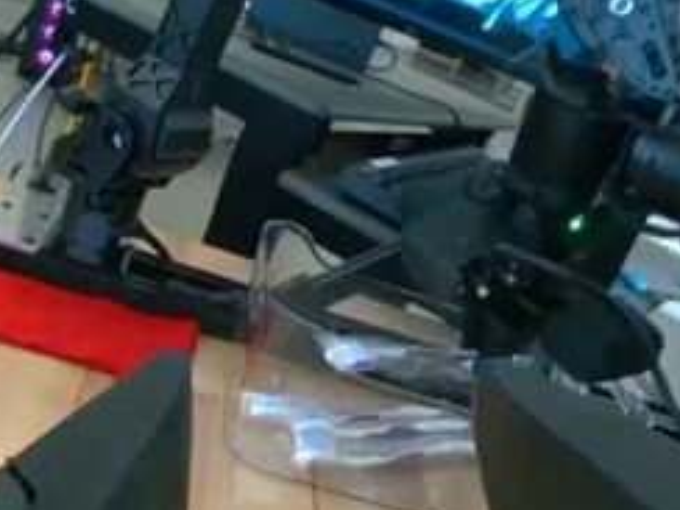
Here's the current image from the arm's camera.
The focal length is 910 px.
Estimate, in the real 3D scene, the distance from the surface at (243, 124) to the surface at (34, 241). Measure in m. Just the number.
0.354
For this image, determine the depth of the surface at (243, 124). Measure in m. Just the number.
0.958
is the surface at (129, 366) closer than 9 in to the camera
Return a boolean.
False
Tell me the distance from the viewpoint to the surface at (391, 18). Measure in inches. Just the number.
43.9
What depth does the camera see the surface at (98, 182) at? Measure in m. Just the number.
0.626
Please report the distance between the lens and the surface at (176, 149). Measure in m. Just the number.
0.624
